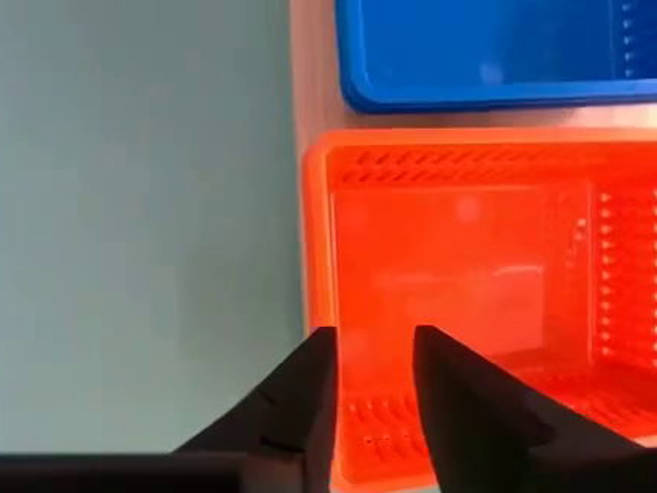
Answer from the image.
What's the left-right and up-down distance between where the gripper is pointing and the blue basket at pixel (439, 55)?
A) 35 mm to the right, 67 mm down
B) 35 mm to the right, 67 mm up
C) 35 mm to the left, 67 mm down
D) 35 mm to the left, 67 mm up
B
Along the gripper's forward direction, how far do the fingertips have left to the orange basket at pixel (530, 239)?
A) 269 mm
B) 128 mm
B
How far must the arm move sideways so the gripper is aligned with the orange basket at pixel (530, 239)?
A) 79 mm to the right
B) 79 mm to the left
A
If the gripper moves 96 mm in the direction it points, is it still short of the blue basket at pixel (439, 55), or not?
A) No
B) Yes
B
